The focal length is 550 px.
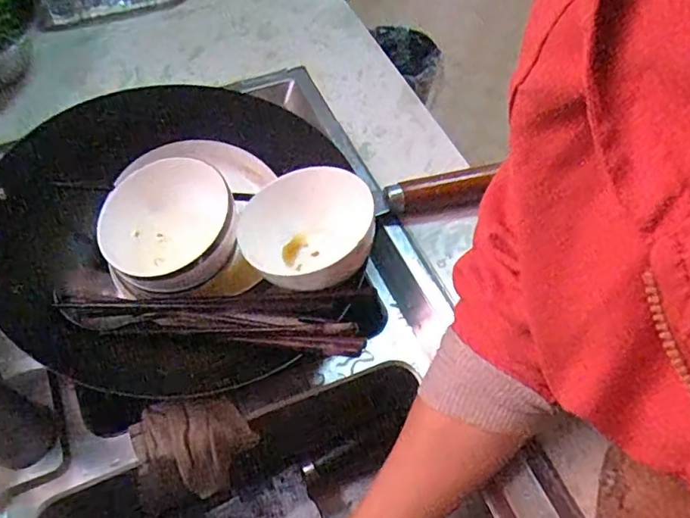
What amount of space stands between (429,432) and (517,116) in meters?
0.232

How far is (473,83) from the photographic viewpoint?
184.5cm

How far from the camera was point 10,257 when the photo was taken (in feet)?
1.509

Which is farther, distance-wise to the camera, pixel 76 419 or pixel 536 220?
pixel 76 419

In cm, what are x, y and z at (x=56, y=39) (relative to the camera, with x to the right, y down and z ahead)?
(-33.2, -25.3, 61.5)

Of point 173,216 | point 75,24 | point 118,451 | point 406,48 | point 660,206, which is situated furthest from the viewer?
point 406,48

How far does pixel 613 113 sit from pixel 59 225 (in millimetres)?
471

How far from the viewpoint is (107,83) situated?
630mm

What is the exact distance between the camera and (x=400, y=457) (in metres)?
0.390

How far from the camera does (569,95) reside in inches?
8.28

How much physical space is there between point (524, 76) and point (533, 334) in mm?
149

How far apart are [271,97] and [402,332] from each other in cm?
30.5

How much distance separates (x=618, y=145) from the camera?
196 millimetres

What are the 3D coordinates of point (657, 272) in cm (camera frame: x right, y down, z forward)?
(10.8, 0.5, 19.5)

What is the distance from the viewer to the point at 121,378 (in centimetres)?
44.9

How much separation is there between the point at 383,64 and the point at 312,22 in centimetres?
11.1

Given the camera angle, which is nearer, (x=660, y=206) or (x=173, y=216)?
(x=660, y=206)

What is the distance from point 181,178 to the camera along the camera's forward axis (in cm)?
48.1

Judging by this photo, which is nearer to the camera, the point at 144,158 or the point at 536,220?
the point at 536,220

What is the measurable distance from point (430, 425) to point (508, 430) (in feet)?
0.169

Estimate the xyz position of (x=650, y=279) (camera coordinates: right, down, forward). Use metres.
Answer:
(0.107, 0.007, 0.198)

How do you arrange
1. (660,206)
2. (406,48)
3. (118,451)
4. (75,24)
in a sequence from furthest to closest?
(406,48) > (75,24) > (118,451) > (660,206)

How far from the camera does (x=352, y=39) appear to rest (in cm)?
68.5
